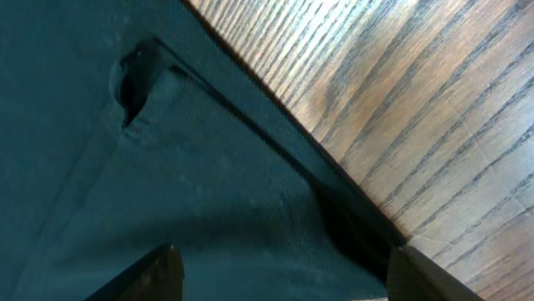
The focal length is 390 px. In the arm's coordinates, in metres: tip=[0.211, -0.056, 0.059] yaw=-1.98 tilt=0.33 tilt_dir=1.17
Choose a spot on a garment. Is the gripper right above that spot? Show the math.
Garment: at (23, 88)
Where the gripper would land: (342, 142)
Error right in the image ≈ -0.176 m
Error up in the image ≈ 0.000 m
Image right, in the arm's axes = (cos(yaw), sin(yaw)) = (cos(-1.98), sin(-1.98)) = (-0.398, -0.917)
Image up, in the arm's axes = (-sin(yaw), cos(yaw)) = (0.917, -0.398)
Move = error right × image right + error up × image up = -0.176 × (-0.398, -0.917) + 0.000 × (0.917, -0.398) = (0.070, 0.161) m
Target = tip + move = (0.211, -0.056) + (0.070, 0.161) = (0.281, 0.105) m
Distance to move = √(0.070² + 0.161²) = 0.176 m
Lined up (within 0.02 m)? 0.176 ≥ 0.02, so no
